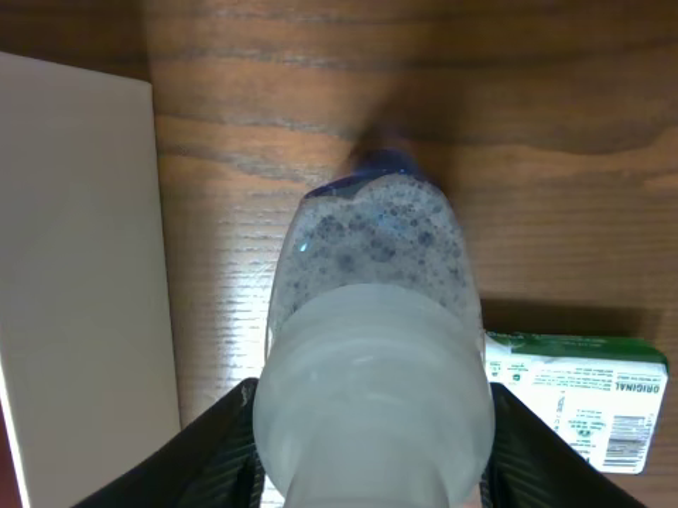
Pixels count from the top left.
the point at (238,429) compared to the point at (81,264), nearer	The point at (238,429)
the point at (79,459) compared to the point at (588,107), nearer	The point at (79,459)
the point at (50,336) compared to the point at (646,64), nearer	The point at (50,336)
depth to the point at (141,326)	18.4 cm
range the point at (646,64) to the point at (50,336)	22.2 cm
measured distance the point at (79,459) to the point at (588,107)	21.6 cm
